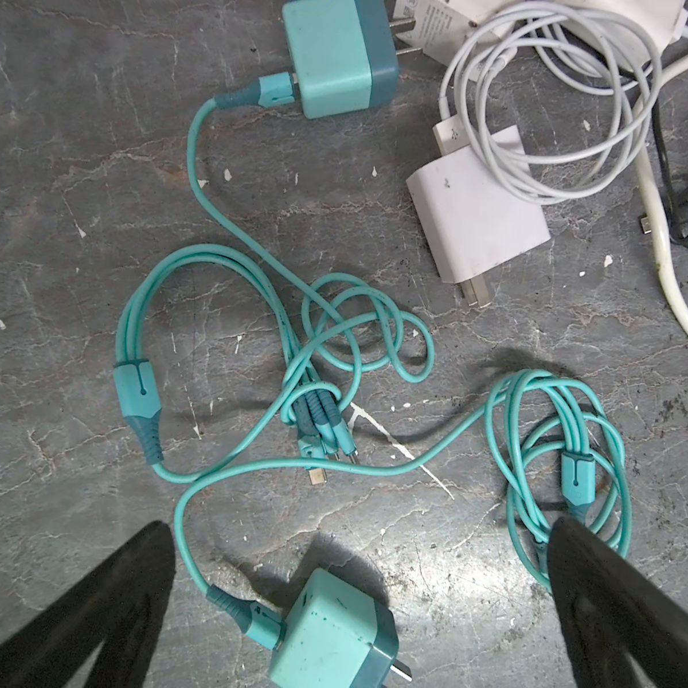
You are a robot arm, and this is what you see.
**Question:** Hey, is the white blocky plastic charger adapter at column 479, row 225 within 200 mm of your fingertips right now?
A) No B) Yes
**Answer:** B

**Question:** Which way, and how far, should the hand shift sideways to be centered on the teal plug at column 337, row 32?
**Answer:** 11 mm to the left.

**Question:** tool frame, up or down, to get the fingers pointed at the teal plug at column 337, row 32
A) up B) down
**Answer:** A

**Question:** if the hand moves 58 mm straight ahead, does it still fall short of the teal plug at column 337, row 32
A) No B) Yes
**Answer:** B

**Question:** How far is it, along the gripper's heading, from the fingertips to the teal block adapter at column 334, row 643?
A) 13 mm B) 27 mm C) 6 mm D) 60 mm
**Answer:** B

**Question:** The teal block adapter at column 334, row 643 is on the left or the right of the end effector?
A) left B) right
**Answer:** A

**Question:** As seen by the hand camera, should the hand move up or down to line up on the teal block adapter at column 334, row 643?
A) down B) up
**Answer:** A

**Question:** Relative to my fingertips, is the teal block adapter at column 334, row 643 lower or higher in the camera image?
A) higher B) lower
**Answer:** B

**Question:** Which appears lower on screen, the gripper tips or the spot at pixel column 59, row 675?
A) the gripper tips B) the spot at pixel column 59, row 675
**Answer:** B

